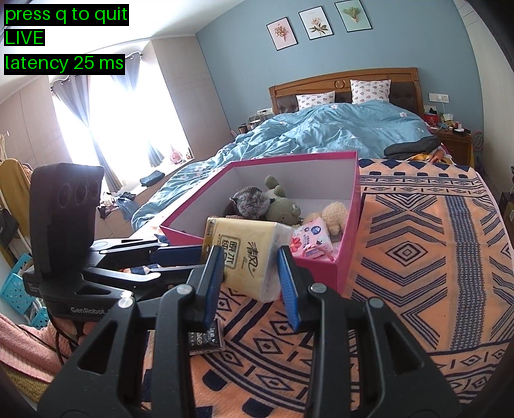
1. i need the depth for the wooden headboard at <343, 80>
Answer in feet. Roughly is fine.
~5 ft
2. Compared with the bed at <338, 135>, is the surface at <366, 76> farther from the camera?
yes
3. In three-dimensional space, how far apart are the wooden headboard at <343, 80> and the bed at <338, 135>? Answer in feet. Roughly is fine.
~4 ft
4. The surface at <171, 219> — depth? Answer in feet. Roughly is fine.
~1 ft
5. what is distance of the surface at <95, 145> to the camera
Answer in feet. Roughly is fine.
~5 ft
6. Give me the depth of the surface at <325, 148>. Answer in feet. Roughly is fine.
~3 ft
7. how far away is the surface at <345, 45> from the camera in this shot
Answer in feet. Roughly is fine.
~4 ft
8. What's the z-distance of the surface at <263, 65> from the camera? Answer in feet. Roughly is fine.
~7 ft
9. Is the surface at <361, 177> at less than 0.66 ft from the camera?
no
